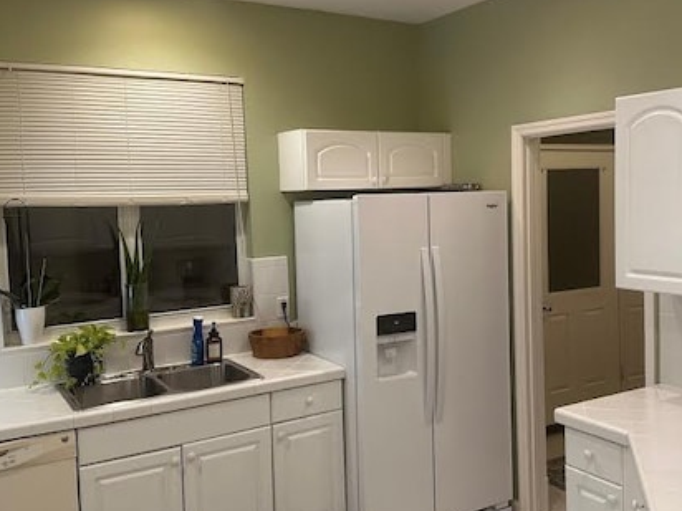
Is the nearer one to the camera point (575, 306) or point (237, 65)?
point (237, 65)

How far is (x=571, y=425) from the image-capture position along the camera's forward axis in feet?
9.00

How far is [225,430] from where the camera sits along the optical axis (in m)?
3.42

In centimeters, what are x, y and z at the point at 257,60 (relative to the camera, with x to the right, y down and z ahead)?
(-44, -104, 407)

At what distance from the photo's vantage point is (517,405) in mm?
4041

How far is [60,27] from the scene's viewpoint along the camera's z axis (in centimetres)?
357

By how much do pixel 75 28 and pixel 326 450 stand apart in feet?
7.58

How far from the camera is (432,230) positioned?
372 cm

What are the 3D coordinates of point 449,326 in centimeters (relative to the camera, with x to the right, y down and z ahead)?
(55, 36, 380)

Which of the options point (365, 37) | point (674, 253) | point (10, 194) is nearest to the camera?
point (674, 253)

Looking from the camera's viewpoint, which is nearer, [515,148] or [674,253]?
[674,253]

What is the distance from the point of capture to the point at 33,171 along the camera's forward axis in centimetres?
358

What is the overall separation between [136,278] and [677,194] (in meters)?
2.55

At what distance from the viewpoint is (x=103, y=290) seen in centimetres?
389

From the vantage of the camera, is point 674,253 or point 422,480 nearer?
point 674,253

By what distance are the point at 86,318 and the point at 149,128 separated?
3.23 ft

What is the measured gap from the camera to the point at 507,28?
12.8ft

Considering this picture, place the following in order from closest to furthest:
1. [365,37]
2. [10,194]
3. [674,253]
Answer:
[674,253] → [10,194] → [365,37]

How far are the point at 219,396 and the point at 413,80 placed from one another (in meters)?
2.30

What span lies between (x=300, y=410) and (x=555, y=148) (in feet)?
8.49

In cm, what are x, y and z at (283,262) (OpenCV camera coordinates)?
(-31, 4, 419)

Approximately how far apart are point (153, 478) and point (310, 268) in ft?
4.27

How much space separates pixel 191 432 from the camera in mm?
3343
